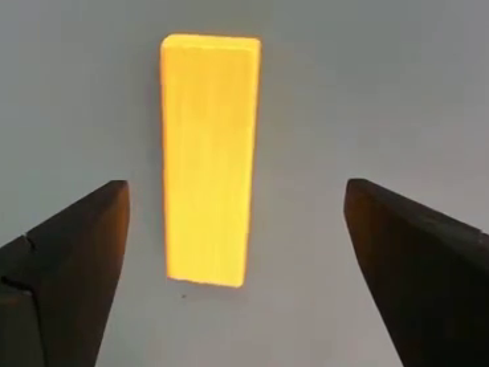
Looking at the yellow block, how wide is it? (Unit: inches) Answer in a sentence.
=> A grasp on the yellow block requires a jaw opening of about 1.1 in.
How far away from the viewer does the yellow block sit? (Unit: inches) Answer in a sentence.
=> The camera's distance to the yellow block comes out to 5.0 in.
